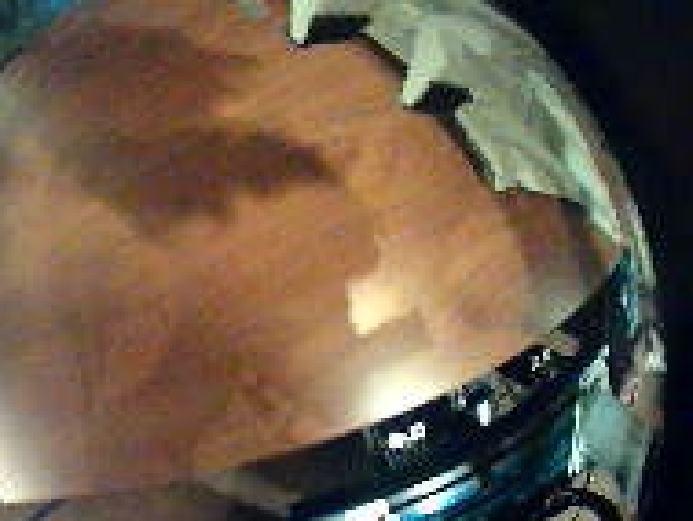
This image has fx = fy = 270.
front-most of the surface at [34, 196], the surface at [27, 328]	The surface at [27, 328]
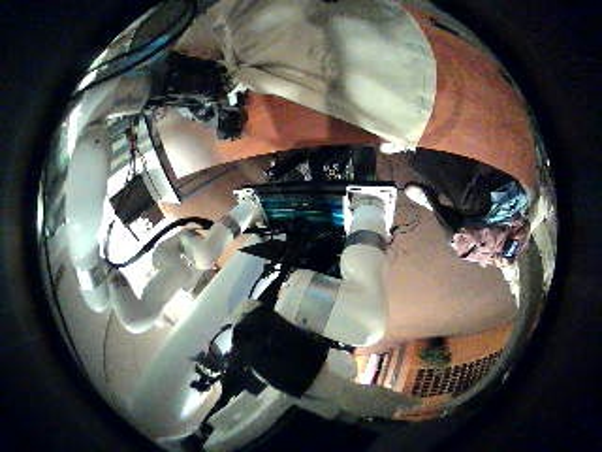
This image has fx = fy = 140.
front-most of the surface at [396, 324], the surface at [343, 258]	The surface at [343, 258]
